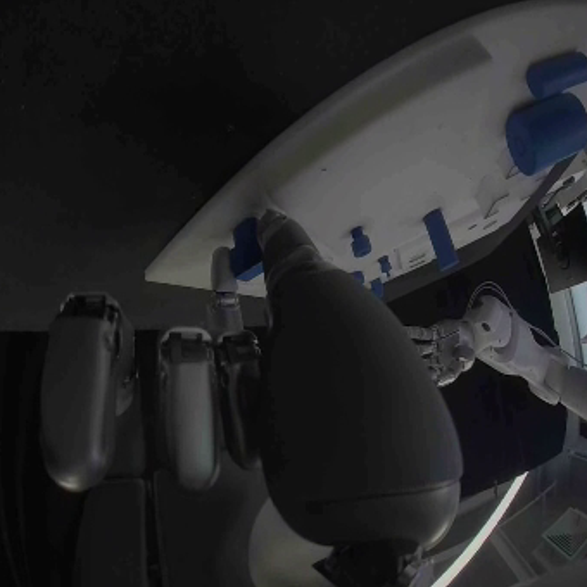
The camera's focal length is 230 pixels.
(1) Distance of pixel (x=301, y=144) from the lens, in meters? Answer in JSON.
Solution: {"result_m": 0.092}
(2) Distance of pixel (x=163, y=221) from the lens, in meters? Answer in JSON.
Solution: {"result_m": 0.117}
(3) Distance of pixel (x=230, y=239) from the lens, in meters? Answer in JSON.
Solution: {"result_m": 0.145}
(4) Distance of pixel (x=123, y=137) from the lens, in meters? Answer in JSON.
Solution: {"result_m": 0.067}
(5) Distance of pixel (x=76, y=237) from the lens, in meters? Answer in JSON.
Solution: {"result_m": 0.094}
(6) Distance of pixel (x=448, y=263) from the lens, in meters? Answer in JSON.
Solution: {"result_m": 0.157}
